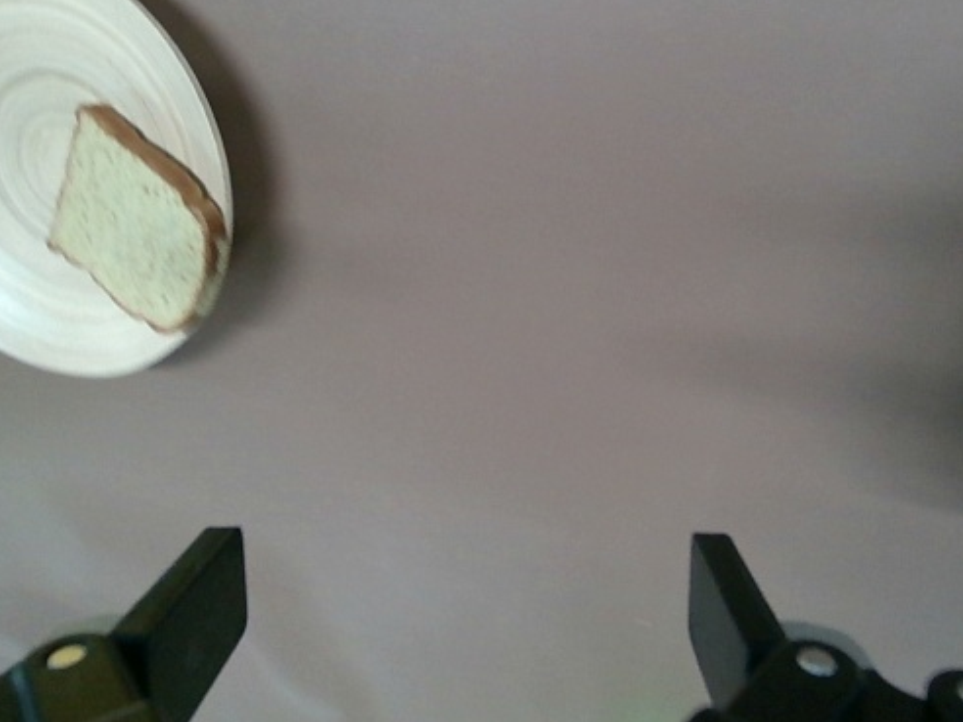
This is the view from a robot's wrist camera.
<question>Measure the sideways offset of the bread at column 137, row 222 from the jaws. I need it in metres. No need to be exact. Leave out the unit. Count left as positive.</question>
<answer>0.24</answer>
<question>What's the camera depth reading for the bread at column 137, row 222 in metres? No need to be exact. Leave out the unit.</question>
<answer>0.50</answer>
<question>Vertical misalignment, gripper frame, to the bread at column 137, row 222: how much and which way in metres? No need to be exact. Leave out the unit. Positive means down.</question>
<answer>-0.05</answer>
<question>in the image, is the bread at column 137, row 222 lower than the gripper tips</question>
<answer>no</answer>
